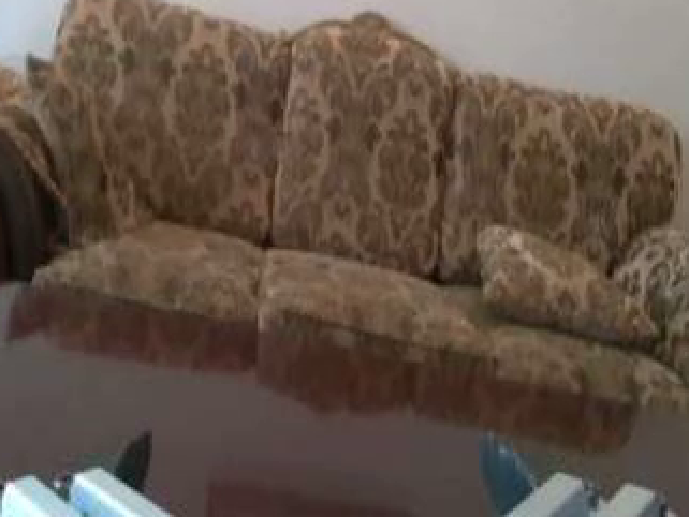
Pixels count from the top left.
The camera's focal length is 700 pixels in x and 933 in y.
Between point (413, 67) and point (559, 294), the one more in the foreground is point (559, 294).
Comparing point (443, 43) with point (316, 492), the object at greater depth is point (443, 43).
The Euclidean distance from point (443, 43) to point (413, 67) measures 0.31 meters.
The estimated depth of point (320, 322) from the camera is 1.63 meters.
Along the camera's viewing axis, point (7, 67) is 2.17 meters out.
